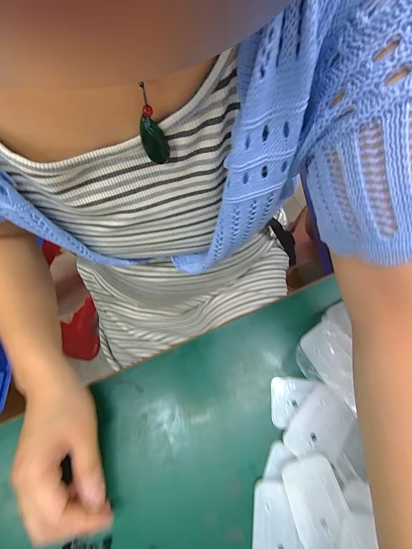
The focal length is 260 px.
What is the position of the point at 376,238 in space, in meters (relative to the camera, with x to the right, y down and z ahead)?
(0.096, -0.020, 0.145)

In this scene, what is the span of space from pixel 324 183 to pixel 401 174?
0.042 metres

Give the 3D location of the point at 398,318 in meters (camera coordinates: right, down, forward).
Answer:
(0.115, 0.026, 0.155)

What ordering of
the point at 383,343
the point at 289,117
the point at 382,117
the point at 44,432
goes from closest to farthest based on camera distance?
1. the point at 382,117
2. the point at 289,117
3. the point at 383,343
4. the point at 44,432

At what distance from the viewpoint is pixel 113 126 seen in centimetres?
16.3

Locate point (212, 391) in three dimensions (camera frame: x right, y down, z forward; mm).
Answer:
(6, 119, 264)

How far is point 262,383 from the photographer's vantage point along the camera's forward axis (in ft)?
0.864

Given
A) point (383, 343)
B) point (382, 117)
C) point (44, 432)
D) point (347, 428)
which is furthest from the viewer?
point (347, 428)

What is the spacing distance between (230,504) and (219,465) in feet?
0.096

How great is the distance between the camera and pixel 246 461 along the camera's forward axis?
23.8cm

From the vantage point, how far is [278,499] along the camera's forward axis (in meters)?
0.220

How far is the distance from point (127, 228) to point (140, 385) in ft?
0.522

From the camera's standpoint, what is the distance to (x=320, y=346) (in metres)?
0.259

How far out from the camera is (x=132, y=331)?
0.434m

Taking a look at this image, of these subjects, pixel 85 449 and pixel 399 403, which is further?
pixel 85 449

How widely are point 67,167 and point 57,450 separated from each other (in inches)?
8.36

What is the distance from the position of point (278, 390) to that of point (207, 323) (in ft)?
0.542

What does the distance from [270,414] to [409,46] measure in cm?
27.3

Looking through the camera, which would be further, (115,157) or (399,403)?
(115,157)

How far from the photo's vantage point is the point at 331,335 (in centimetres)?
25.5

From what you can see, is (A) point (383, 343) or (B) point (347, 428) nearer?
(A) point (383, 343)

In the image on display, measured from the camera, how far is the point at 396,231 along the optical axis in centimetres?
13.7

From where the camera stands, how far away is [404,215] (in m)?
0.132
